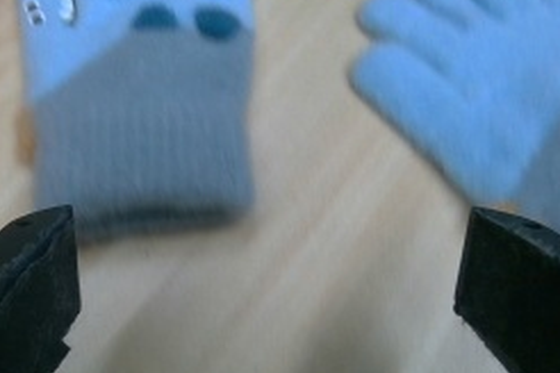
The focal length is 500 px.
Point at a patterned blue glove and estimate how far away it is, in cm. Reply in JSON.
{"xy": [140, 78], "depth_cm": 13.6}
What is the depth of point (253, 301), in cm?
12.6
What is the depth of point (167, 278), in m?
0.13
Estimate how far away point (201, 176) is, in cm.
12.3
